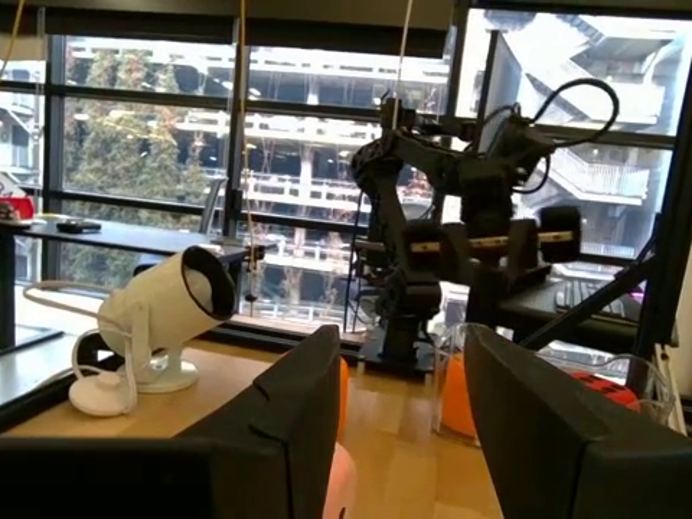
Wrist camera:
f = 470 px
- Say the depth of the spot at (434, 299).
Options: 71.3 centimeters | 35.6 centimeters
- 71.3 centimeters
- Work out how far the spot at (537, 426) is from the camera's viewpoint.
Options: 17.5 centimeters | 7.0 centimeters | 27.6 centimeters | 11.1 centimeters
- 7.0 centimeters
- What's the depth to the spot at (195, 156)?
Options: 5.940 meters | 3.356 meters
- 3.356 meters
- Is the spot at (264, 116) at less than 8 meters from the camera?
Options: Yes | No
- Yes
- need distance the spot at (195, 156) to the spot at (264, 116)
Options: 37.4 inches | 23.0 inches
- 23.0 inches
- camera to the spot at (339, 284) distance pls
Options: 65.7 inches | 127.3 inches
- 127.3 inches
